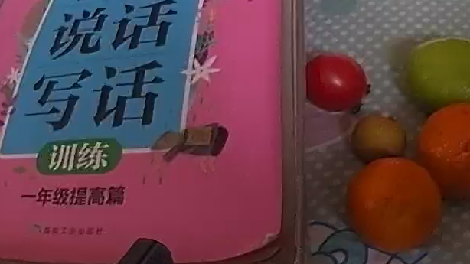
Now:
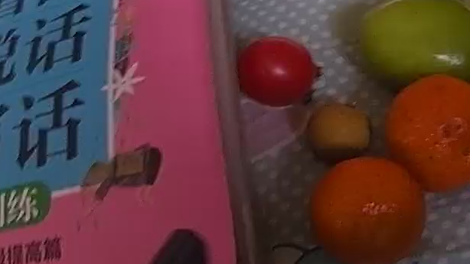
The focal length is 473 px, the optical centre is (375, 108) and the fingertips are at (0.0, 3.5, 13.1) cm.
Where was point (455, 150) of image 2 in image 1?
out of view
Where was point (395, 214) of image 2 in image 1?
[415, 209]
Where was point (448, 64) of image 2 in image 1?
out of view
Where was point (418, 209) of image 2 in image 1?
[434, 209]
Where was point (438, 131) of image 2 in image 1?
[459, 145]
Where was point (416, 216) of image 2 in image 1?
[432, 215]
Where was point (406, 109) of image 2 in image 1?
[437, 125]
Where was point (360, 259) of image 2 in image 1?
[381, 242]
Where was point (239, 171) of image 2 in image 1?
[296, 156]
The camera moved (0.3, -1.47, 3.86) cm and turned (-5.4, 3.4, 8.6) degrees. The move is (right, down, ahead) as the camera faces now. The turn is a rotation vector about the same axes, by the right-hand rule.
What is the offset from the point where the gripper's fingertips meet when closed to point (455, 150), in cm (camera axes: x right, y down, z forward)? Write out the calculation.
Same point in image 1: out of view, so can't triangulate
Estimated depth ≈ 15.8 cm
Right of the camera = (x - centre x) × depth / focal length = (455 - 375) × 15.8 / 473 = 2.7 cm
Down from the camera = (y - centre y) × depth / focal length = (150 - 108) × 15.8 / 473 = 1.4 cm
From the fingertips = (right, down, depth) - fingertips = (2.7, 1.4, 15.8) - (0.0, 3.5, 13.1) = (2.7, -2.1, 2.7) cm
Would the fingertips close on that exact spot? no
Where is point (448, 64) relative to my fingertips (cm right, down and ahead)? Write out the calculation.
Same point in image 1: out of view, so can't triangulate
Estimated depth ≈ 18.2 cm
Right of the camera = (x - centre x) × depth / focal length = (448 - 375) × 18.2 / 473 = 2.8 cm
Down from the camera = (y - centre y) × depth / focal length = (64 - 108) × 18.2 / 473 = -1.7 cm
From the fingertips = (right, down, depth) - fingertips = (2.8, -1.7, 18.2) - (0.0, 3.5, 13.1) = (2.8, -5.2, 5.1) cm
Would the fingertips close on that exact spot? no
